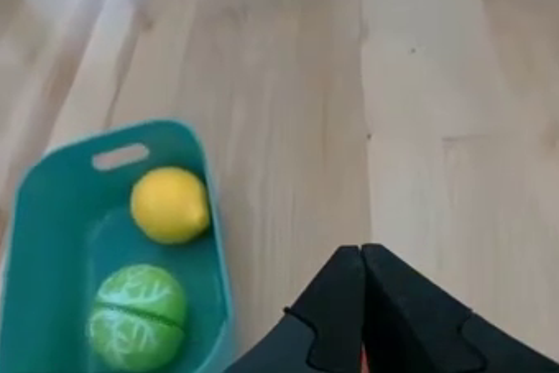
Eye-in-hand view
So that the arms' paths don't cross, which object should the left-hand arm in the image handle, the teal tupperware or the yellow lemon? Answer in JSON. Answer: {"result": "the teal tupperware"}
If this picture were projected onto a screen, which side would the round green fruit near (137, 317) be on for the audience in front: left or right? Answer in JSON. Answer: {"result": "left"}
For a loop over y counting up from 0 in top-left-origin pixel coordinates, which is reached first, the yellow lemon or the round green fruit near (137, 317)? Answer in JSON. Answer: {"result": "the yellow lemon"}
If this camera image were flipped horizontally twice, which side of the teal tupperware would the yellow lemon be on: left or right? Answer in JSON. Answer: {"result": "right"}
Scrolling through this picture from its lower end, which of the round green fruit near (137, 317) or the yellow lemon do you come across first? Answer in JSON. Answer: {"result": "the round green fruit"}
